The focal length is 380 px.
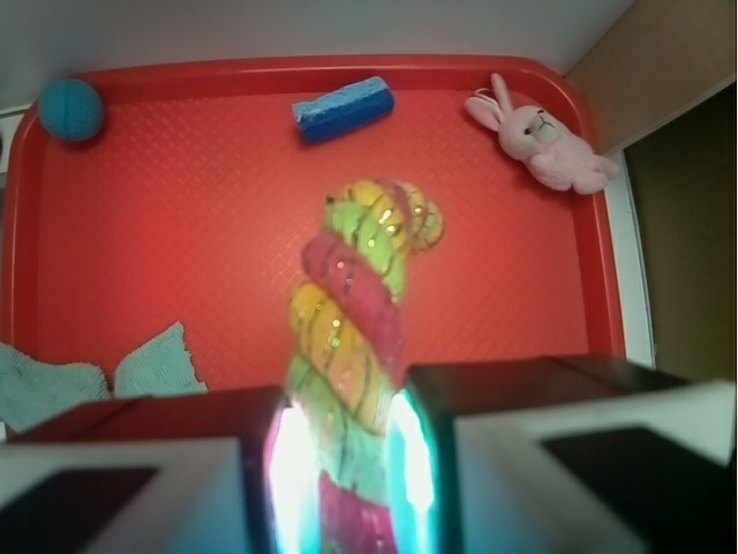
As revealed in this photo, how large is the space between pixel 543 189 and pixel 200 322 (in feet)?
0.889

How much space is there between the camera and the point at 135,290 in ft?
0.864

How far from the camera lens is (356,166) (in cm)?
27.9

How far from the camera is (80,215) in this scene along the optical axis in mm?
267

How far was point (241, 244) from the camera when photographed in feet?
0.887

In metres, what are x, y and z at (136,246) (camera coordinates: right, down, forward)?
(-0.153, -0.026, 0.266)

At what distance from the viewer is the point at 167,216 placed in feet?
0.885

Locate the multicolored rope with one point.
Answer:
(352, 347)

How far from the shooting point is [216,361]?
26.0 centimetres

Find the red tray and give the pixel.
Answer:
(208, 232)

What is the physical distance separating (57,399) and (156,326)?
89 millimetres

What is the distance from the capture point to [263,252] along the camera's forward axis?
270 millimetres

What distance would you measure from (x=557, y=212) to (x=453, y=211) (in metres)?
0.081

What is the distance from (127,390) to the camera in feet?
0.840

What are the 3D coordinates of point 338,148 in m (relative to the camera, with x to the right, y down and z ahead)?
(-0.009, -0.099, 0.281)

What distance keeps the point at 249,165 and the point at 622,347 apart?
29.4 centimetres
